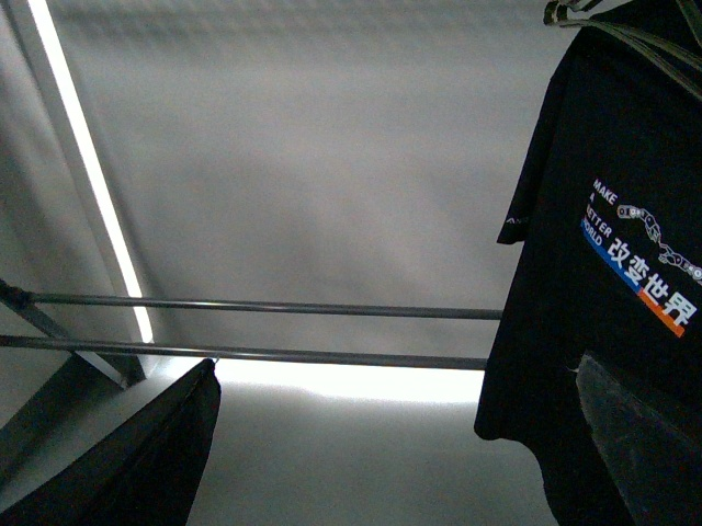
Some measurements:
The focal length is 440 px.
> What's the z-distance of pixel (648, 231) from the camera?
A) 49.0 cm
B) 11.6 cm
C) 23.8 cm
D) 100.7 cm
A) 49.0 cm
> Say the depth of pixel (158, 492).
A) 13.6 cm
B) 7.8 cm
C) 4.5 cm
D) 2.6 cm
B) 7.8 cm
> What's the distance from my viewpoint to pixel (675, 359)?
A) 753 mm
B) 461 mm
B) 461 mm
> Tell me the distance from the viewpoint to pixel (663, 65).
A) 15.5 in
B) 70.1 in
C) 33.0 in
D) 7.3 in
A) 15.5 in
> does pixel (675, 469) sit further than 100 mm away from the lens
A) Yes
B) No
B) No
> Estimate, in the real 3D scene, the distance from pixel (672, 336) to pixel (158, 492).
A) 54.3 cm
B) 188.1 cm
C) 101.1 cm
A) 54.3 cm
